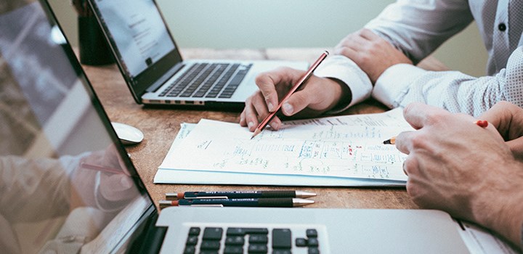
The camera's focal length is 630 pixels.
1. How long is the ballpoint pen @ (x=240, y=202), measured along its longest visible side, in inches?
That's around 5.9 inches.
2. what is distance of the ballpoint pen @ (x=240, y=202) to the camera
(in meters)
0.616 meters or so.
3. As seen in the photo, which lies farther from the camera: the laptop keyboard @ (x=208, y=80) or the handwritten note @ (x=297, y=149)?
The laptop keyboard lies farther out.
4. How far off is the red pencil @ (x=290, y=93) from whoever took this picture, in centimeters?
The red pencil @ (x=290, y=93) sits about 80.2 centimeters away.
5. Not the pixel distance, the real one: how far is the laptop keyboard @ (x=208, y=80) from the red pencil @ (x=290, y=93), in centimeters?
Best guess: 18.9 centimeters.
